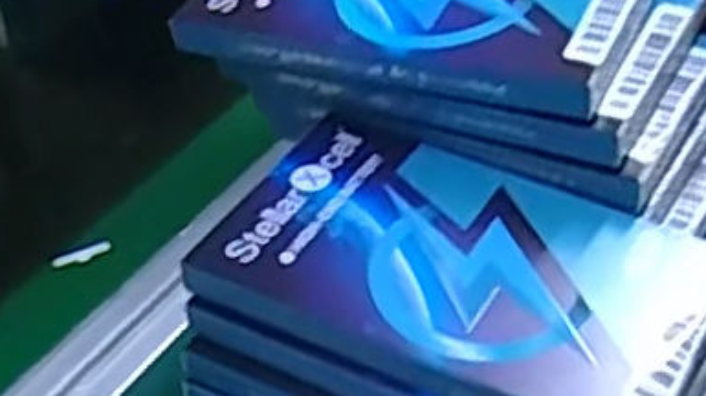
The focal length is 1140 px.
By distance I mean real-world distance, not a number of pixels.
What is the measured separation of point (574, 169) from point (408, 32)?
0.063 m

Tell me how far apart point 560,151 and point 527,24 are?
0.124ft

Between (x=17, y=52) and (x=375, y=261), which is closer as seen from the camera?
(x=375, y=261)

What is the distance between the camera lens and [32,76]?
0.845 meters

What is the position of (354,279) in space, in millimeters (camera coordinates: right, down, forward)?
(1, 22, 300)

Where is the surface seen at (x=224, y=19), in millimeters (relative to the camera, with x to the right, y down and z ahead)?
(-39, -54, 355)

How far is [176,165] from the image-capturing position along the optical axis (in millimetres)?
567

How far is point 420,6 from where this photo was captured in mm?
341

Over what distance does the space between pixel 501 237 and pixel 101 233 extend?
28.9 centimetres

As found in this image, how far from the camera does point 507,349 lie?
0.924 feet

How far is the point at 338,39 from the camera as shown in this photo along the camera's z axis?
337 millimetres

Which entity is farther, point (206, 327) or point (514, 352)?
point (206, 327)

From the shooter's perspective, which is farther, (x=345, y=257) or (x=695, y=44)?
(x=695, y=44)

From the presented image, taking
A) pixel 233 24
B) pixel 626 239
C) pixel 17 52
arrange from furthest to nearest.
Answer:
pixel 17 52 → pixel 233 24 → pixel 626 239

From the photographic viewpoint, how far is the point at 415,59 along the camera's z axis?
1.070ft

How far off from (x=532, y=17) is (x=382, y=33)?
0.143ft

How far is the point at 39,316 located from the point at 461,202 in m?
0.269

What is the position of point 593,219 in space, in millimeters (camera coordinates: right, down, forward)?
(68, 6, 320)

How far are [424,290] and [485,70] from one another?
0.221 feet

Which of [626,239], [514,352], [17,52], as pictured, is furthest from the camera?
[17,52]

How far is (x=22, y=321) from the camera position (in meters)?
0.521

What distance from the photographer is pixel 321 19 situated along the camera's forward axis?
1.134ft

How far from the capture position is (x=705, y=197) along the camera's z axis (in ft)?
1.157
